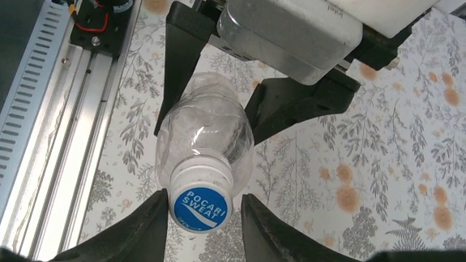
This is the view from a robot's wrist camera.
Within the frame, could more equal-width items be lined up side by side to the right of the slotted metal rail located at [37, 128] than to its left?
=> Yes.
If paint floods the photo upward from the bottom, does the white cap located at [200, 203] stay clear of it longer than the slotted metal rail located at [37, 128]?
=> No.
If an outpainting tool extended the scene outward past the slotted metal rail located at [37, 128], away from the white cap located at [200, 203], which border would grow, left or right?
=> Left.
